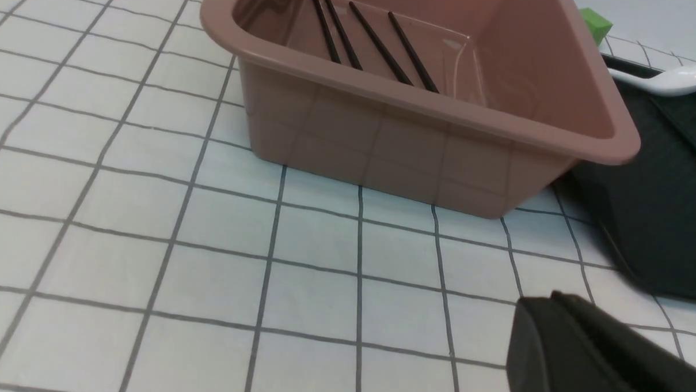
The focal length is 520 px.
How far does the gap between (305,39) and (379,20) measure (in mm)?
88

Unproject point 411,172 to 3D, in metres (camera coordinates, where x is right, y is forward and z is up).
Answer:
(0.036, 0.291, 0.013)

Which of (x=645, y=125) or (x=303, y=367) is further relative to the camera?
(x=645, y=125)

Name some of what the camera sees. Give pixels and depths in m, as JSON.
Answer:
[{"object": "box", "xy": [413, 142], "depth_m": 0.268}, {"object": "tablecloth", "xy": [148, 222], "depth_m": 0.255}]

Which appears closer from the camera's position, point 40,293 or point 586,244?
point 40,293

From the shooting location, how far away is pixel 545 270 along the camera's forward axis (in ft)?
1.01

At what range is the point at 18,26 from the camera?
332 mm

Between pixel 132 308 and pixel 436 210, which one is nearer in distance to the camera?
pixel 132 308

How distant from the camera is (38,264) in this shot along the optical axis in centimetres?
22.5

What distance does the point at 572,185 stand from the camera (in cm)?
36.4

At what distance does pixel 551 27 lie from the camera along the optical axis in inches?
14.38

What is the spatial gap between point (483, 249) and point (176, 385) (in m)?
0.18

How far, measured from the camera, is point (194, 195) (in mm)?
273

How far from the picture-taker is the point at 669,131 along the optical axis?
458 mm

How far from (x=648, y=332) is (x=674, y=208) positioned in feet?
0.39

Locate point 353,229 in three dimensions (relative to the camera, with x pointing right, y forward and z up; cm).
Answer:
(0.3, 28.8, -1.8)

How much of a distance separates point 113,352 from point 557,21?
0.34m

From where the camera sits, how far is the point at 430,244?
29.6 cm
